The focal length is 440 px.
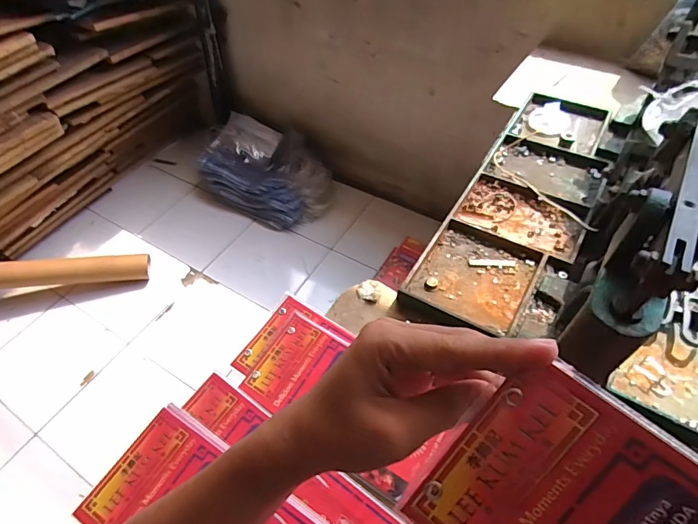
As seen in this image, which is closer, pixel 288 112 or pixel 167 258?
pixel 167 258

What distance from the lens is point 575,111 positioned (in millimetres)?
783

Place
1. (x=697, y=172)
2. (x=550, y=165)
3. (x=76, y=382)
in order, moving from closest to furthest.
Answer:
(x=697, y=172)
(x=550, y=165)
(x=76, y=382)

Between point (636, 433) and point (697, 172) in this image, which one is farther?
point (697, 172)

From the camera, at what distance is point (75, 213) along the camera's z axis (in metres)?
1.73

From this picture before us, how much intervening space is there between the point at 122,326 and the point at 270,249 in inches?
22.35

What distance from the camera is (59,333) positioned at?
53.83 inches

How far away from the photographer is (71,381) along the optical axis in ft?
4.10

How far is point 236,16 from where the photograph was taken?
5.081 feet

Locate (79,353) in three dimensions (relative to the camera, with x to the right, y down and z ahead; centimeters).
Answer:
(-84.6, 28.7, 131.5)

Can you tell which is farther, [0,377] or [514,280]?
[0,377]

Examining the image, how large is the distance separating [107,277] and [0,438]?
21.74 inches

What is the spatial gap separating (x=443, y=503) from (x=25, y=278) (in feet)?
5.62

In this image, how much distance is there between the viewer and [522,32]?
114.0 centimetres

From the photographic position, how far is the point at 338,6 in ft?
4.46

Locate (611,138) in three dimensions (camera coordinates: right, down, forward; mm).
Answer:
(415, -198, 736)

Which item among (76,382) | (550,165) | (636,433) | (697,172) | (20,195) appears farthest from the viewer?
(20,195)

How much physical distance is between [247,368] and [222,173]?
1.35 meters

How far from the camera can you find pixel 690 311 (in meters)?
0.50

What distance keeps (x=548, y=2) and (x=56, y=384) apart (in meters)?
1.67

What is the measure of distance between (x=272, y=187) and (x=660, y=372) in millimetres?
1367

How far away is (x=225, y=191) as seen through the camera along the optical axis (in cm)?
169.2

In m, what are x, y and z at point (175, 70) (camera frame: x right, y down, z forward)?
(-0.706, -0.777, 1.733)
